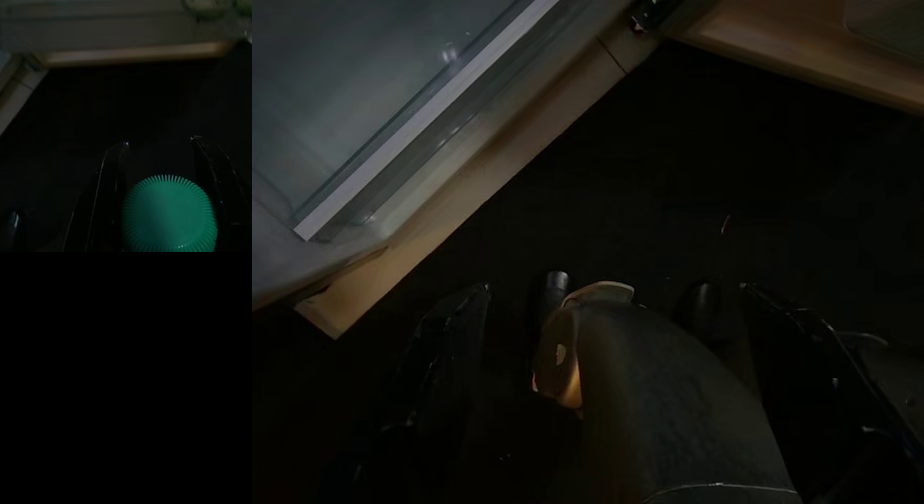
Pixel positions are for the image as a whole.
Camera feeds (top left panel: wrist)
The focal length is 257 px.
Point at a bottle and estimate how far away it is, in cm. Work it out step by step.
Location: (169, 215)
Endpoints: (122, 217), (215, 217)
Apparent size = 215 - 122 = 93 px
Real size ≈ 2.6 cm
Depth = focal length · real size / apparent size = 257 · 2.6 / 93 = 7.2 cm
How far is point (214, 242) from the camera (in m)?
0.067
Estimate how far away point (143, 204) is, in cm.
7.3
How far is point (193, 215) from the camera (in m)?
0.069
